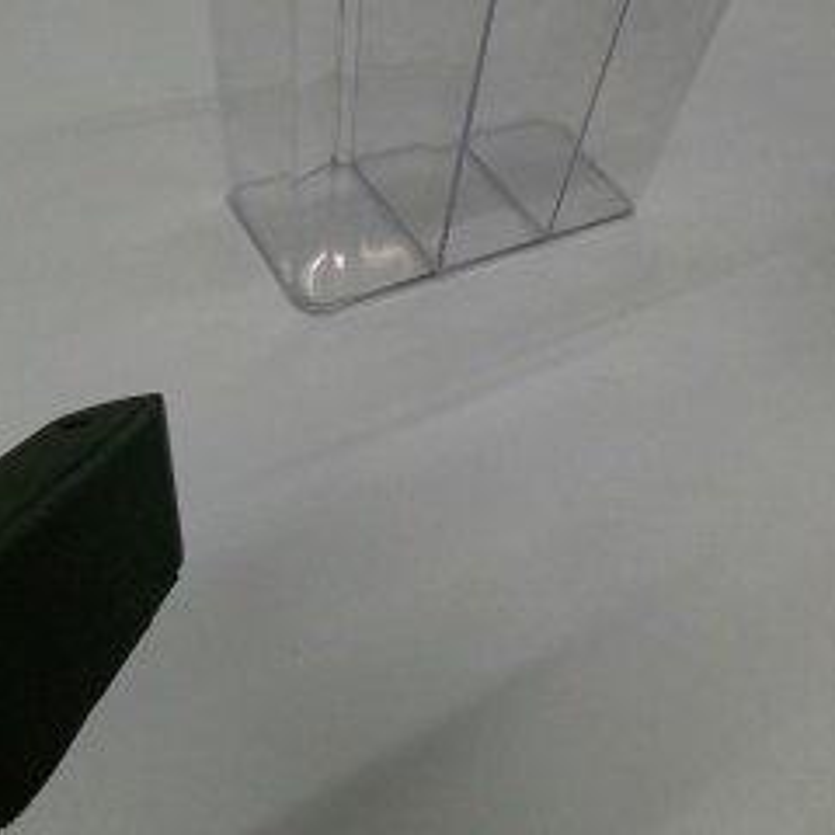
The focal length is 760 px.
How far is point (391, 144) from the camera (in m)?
0.178
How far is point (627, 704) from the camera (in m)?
0.161
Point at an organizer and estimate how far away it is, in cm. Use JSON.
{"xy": [443, 126], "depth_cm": 18.2}
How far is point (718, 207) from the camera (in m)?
0.274
